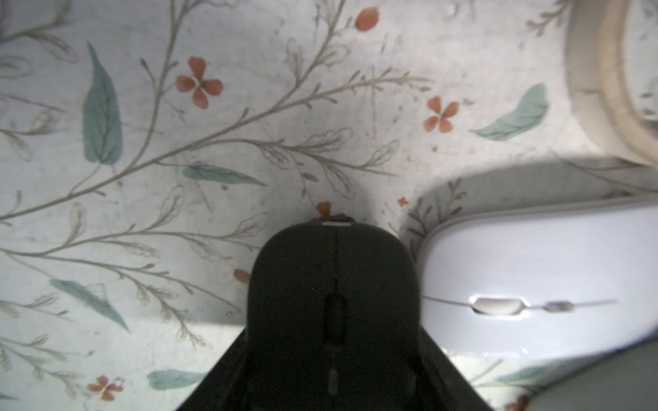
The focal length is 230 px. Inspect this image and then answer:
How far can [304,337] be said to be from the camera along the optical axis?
6.9cm

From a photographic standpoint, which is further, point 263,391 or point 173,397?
point 173,397

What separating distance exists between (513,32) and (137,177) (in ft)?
0.447

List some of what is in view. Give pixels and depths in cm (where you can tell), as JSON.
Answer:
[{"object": "black mouse", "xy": [332, 284]}, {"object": "white mouse", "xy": [534, 277], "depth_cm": 7.4}]

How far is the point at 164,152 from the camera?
0.081 m

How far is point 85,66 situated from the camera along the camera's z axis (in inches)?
2.88

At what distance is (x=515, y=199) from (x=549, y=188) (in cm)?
1.3

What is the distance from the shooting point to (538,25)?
74 millimetres

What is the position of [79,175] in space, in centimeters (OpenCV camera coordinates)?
(-8.9, -1.0, 8.2)

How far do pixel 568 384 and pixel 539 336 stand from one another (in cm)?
7.0

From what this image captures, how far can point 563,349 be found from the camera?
0.279ft

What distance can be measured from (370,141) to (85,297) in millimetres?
130

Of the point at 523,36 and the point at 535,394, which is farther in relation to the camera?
the point at 535,394

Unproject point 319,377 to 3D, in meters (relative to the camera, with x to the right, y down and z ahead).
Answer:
(-0.003, 0.048, 0.069)

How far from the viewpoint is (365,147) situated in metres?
0.083

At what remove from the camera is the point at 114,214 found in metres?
0.087

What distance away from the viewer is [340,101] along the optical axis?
79mm

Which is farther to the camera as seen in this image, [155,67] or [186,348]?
[186,348]
